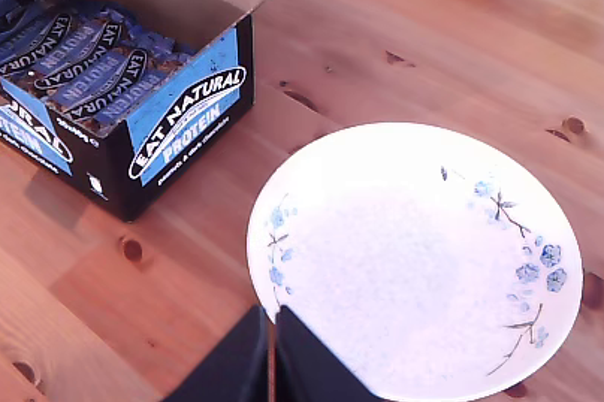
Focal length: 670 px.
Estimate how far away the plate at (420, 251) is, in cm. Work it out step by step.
Physical size ≈ 19.1 cm
Opposite edges: (284, 163), (552, 354)
Apparent size = √((552 − 284)² + (354 − 163)²) = 329 px
Depth = focal length × physical size / apparent size = 670 × 19.1 / 329 = 38.9 cm
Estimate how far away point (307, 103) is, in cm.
52.7
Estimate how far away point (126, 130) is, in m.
0.40
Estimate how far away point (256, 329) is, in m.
0.12
